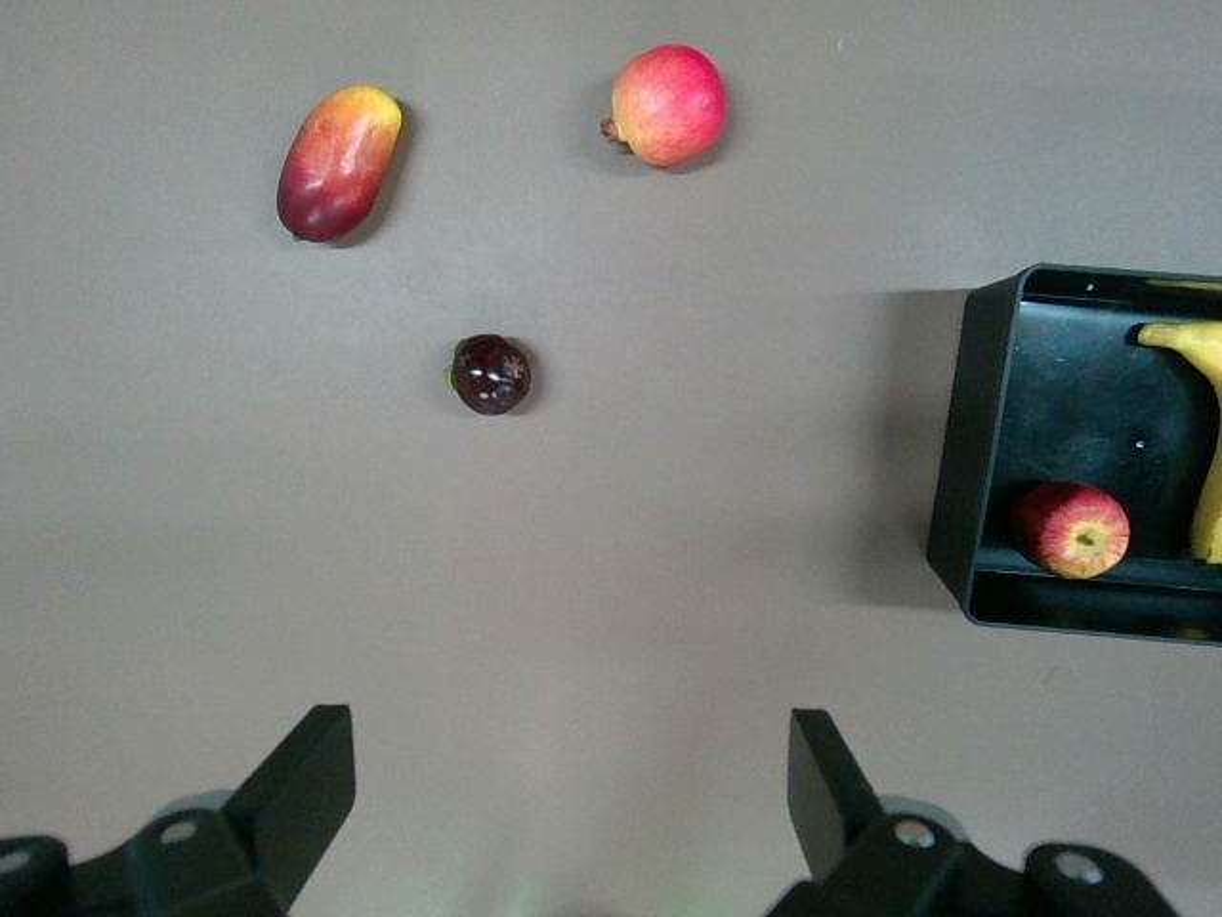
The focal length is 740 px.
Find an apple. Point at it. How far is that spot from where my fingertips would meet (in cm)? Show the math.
Where the fingertips would meet: pixel (570, 746), depth ~ 16.4 cm
Apple: pixel (1066, 524), depth ~ 52.5 cm
Forward = object depth - fingertip depth = 52.5 - 16.4 = 36.1 cm
Right of the fingertips ~ 33.1 cm
Down from the fingertips ~ -2.1 cm
Total distance = sqrt(forward**2 + right**2 + down**2) = sqrt(36.1**2 + 33.1**2 + (-2.1)**2) = 49.0 cm
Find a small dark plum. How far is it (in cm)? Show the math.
Position in the image: (489, 371)
Edge pixels: (449, 374), (529, 374)
Apparent span = 529 - 449 = 80 px
Actual span ~ 5.9 cm
Distance = focal length * actual span / apparent span = 740 * 5.9 / 80 = 54.6 cm
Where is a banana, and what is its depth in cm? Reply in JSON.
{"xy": [1194, 339], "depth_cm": 53.4}
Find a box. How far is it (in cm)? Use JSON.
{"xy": [1058, 396], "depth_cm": 57.2}
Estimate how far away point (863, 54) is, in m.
0.538
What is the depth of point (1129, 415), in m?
0.572
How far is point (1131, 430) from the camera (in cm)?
57.4
